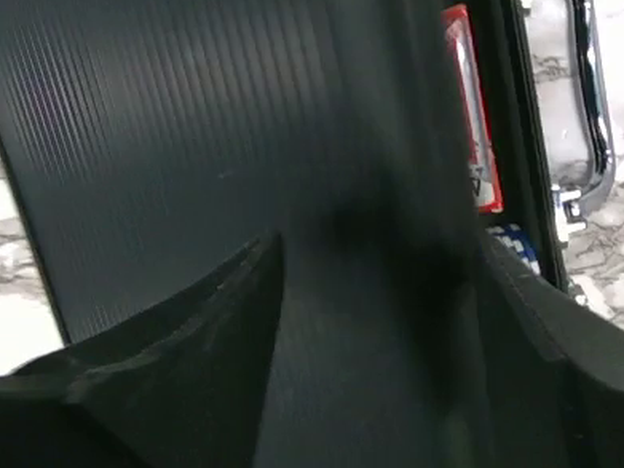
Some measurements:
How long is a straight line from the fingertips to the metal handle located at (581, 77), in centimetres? about 17.7 centimetres
